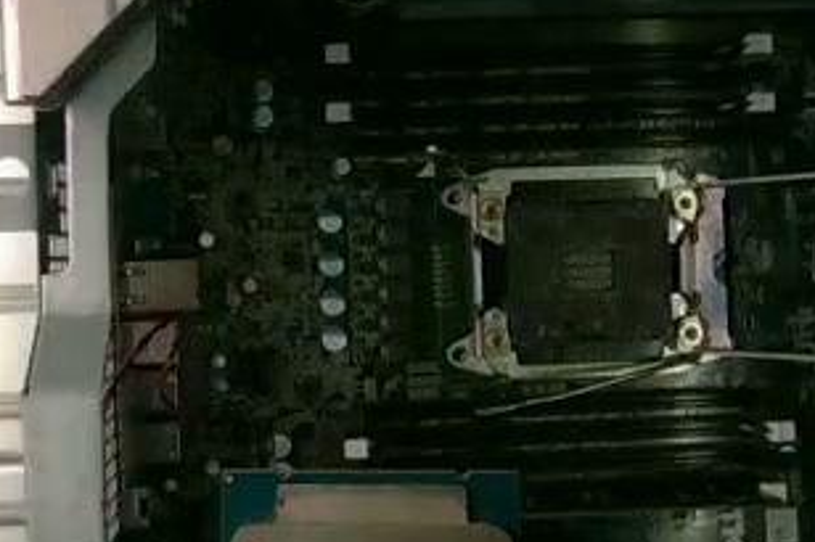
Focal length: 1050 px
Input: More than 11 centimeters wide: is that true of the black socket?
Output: No
